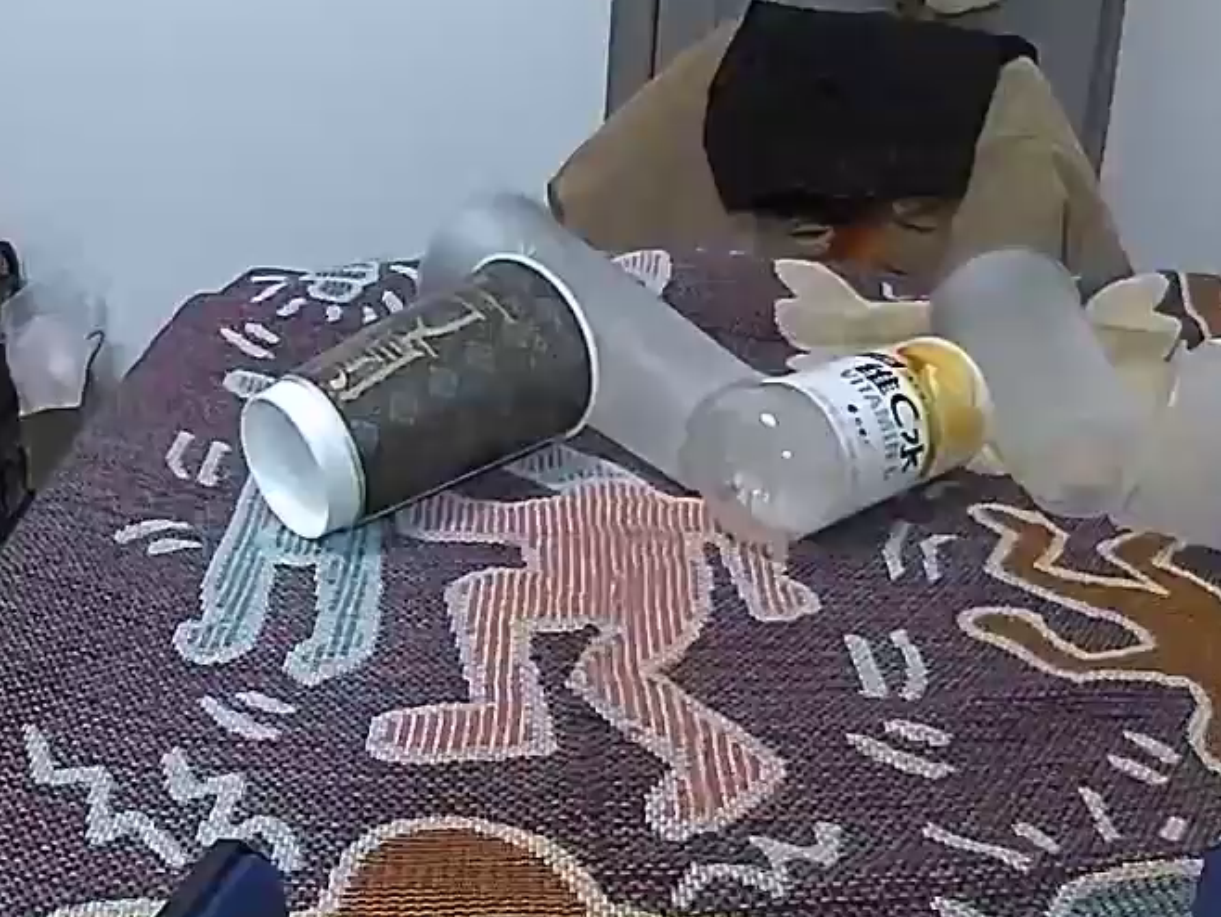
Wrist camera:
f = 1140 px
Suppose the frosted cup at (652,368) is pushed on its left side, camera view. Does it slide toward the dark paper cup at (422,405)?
No
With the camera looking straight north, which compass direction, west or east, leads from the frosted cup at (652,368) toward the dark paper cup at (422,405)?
West
